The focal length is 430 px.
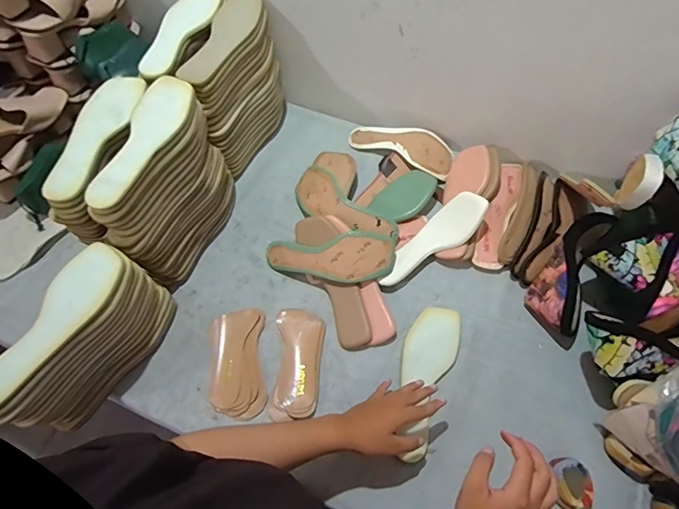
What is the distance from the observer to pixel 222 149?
81.3cm

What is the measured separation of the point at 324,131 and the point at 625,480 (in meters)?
0.819

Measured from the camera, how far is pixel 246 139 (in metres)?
0.878

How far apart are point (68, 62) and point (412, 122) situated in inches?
27.61

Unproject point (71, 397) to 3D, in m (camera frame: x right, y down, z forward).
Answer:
(-0.363, 0.193, 0.590)

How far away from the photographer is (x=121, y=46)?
88.0 cm

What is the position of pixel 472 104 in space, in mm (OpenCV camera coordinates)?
(260, -291, 828)

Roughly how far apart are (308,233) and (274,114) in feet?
1.044

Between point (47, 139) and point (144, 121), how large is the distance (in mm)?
339

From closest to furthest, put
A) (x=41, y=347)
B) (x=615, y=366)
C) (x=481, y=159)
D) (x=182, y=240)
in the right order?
(x=41, y=347) → (x=615, y=366) → (x=182, y=240) → (x=481, y=159)

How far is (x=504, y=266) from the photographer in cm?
75.5

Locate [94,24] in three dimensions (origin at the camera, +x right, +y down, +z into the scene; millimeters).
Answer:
(-503, -472, 894)

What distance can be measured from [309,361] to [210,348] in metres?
0.162

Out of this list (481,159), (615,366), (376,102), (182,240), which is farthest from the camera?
(376,102)

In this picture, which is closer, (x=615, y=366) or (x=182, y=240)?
(x=615, y=366)

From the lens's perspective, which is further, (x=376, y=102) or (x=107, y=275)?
(x=376, y=102)

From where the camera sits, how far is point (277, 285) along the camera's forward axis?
30.53 inches

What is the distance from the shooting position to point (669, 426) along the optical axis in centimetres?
51.4

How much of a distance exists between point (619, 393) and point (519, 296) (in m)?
0.213

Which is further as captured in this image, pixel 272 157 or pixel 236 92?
pixel 272 157

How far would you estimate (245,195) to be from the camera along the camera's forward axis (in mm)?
871

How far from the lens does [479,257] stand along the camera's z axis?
764 mm

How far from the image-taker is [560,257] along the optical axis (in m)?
0.717
